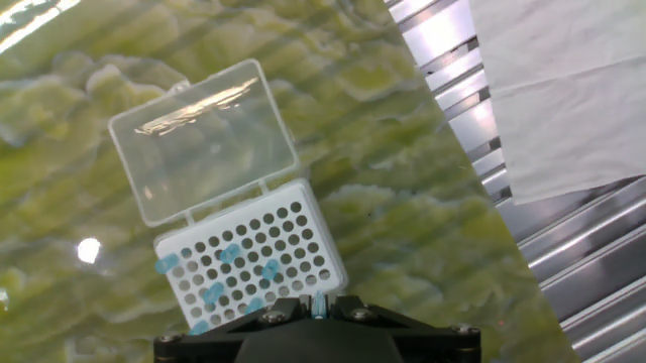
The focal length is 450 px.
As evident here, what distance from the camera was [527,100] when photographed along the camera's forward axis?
0.366 m

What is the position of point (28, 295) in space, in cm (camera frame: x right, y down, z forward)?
(-25.0, 10.0, 38.3)

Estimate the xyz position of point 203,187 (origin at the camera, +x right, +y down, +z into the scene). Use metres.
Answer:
(-0.101, 0.008, 0.373)

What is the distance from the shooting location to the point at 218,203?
37.4 centimetres

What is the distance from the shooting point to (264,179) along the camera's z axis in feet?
1.220

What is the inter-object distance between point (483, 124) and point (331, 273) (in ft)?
0.565

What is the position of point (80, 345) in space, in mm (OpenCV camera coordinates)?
(-208, 142, 386)

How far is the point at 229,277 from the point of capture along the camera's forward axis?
0.325m

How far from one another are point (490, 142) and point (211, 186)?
0.229m

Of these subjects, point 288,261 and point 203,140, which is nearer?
point 288,261

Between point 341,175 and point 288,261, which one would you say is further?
point 341,175

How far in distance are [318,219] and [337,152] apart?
70 millimetres

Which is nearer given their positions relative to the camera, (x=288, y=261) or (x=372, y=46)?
(x=288, y=261)

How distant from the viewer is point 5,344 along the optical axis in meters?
0.387

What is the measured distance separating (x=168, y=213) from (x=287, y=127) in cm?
12.1

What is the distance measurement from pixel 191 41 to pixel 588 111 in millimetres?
323

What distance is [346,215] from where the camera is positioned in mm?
375

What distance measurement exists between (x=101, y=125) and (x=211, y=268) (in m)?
0.155

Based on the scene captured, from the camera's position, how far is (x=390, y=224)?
1.230 feet

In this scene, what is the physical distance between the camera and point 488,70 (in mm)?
365

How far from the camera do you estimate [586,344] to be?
383 millimetres
